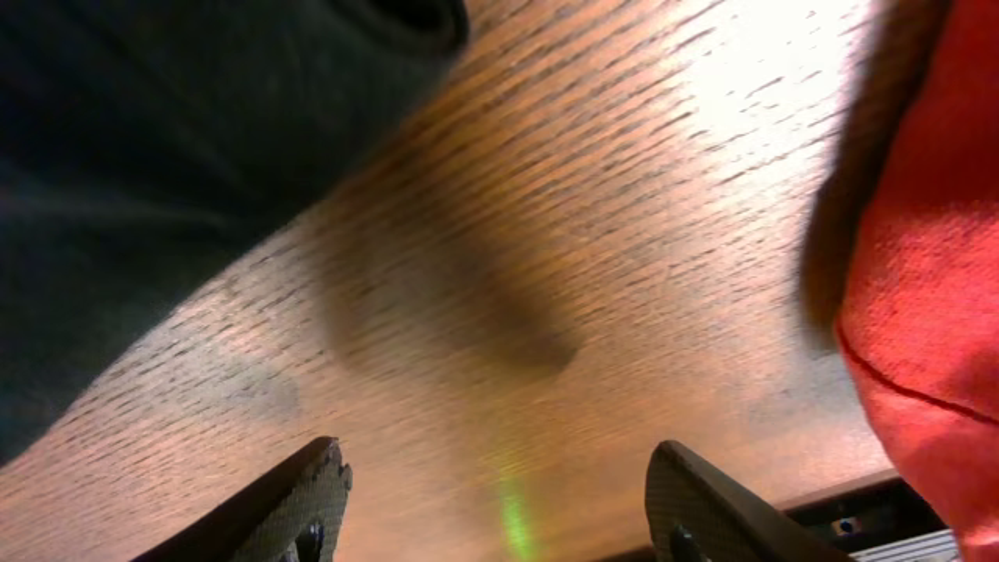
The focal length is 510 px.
My fingers vs the red garment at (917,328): how far apart, left to right in centimetres? Number only. Use signs: + is right.

+6.9

In this camera frame, is the red garment above or below where the gripper is pointing, i.e. should it move up or down?

up

